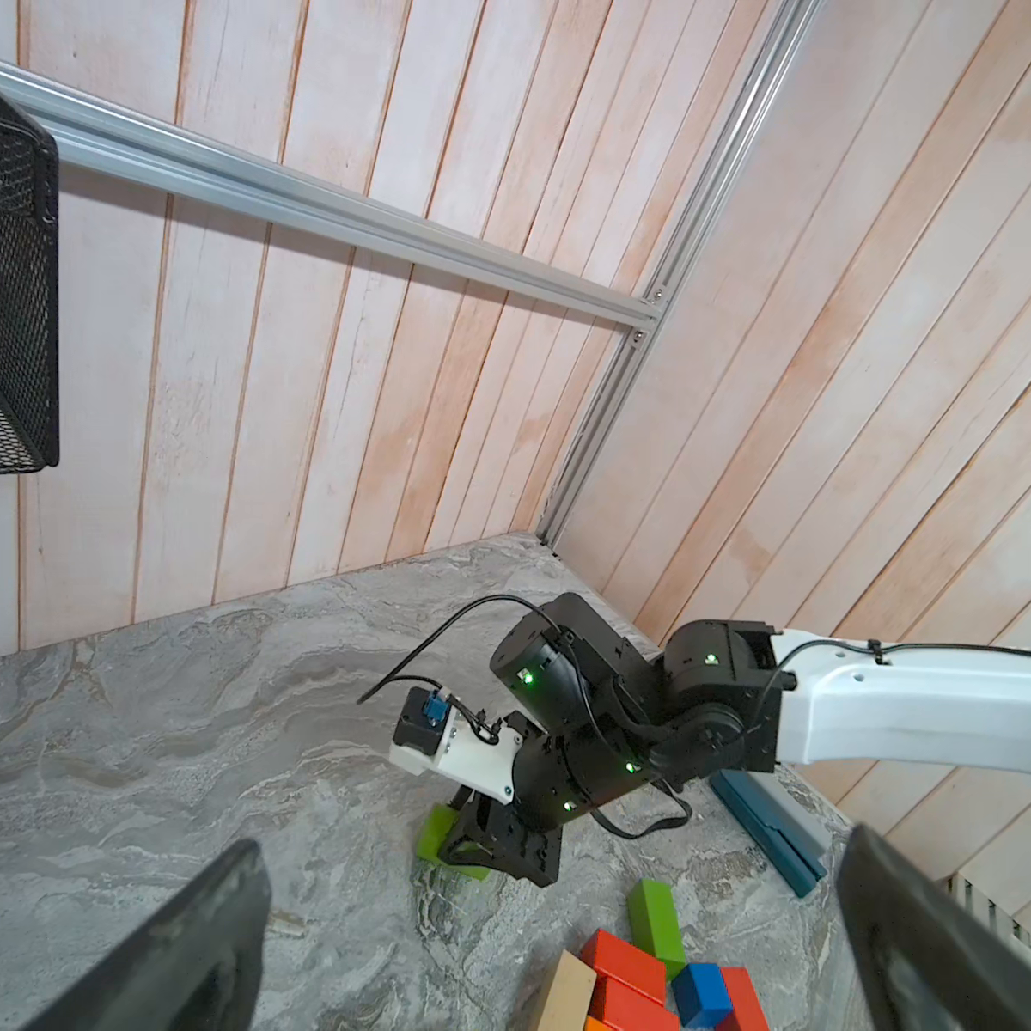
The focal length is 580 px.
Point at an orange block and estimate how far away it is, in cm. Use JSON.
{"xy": [610, 957], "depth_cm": 42.8}
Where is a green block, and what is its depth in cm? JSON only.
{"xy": [650, 907], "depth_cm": 47.6}
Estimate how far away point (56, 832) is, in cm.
36.9
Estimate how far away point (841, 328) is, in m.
0.737
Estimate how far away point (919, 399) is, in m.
0.701
